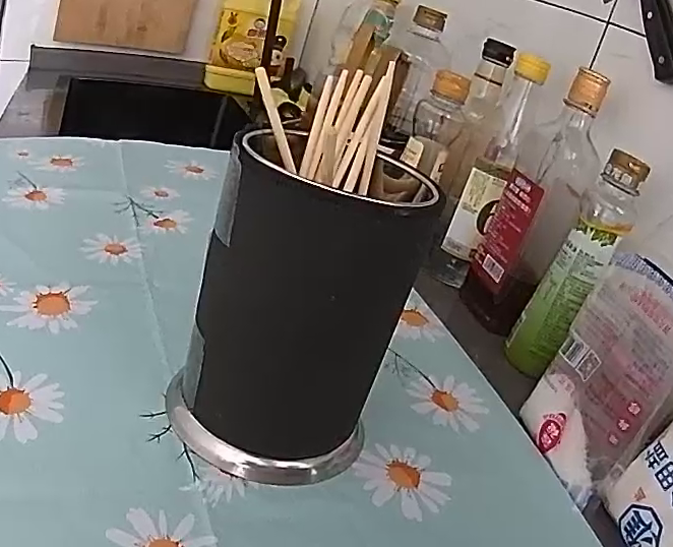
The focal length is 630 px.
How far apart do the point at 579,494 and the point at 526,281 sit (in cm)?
22.3

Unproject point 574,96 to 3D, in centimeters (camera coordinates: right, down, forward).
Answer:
(20.4, -16.4, 50.8)

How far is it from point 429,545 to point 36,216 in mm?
430

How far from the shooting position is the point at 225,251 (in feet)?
0.97

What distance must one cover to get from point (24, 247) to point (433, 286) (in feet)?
1.24

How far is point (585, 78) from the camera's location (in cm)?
49.9

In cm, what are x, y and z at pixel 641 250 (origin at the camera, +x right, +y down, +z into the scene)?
(25.4, -3.2, 48.6)

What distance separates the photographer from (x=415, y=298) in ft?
1.87

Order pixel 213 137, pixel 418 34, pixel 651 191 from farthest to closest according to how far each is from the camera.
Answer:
pixel 213 137 > pixel 418 34 > pixel 651 191

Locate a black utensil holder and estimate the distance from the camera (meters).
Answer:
[305, 327], 0.289 meters

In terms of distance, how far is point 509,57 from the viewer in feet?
1.98

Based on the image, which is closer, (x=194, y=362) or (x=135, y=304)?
(x=194, y=362)

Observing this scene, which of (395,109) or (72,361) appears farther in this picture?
(395,109)

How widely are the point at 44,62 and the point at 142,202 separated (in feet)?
2.24

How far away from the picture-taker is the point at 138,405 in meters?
0.34

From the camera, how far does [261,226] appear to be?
27.7cm

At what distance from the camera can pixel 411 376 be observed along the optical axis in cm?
45.6

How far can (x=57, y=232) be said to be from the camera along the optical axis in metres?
0.50
